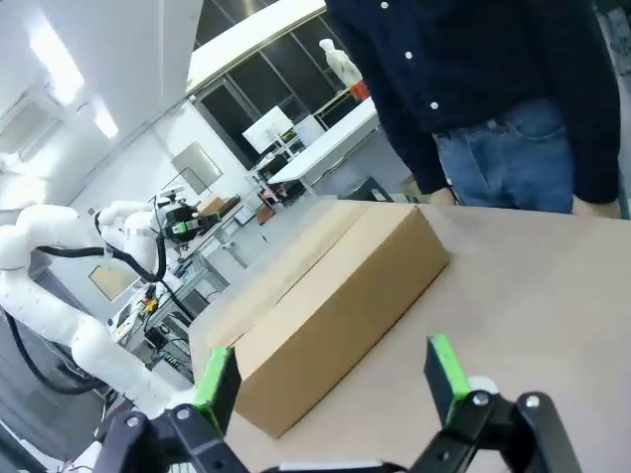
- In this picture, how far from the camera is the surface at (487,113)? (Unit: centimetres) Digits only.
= 47.5
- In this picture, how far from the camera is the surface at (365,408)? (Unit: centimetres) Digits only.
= 38.4
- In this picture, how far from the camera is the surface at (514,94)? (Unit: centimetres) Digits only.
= 42.5
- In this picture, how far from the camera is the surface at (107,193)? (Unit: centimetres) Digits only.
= 480.8
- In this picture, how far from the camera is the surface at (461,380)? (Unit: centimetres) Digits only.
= 10.2
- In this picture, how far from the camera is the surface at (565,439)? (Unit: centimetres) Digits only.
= 6.8
